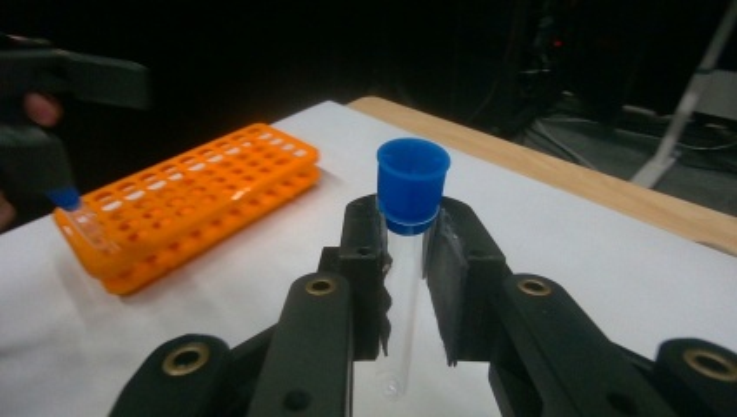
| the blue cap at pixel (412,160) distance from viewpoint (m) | 0.07 |
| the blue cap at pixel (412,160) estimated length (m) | 0.02 |
